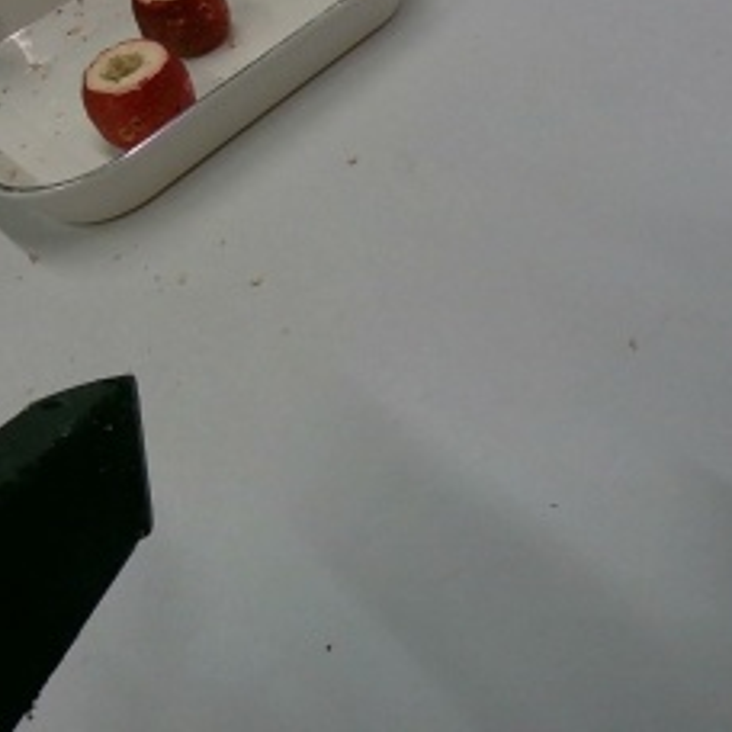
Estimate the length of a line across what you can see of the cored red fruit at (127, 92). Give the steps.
Actual size ≈ 2.9 cm
Endpoints: (91, 120), (173, 58)
Apparent size = √((173 − 91)² + (120 − 58)²) = 103 px
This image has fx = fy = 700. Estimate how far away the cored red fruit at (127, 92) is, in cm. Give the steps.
Distance from the camera = focal length × actual size ÷ apparent size = 700 × 2.9 ÷ 103 = 19.7 cm
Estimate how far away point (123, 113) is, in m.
0.190
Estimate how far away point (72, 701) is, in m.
0.116
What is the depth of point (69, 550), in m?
0.071
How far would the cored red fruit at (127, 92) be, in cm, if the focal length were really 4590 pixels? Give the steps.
Distance from the camera = focal length × actual size ÷ apparent size = 4590 × 2.9 ÷ 103 = 129.2 cm
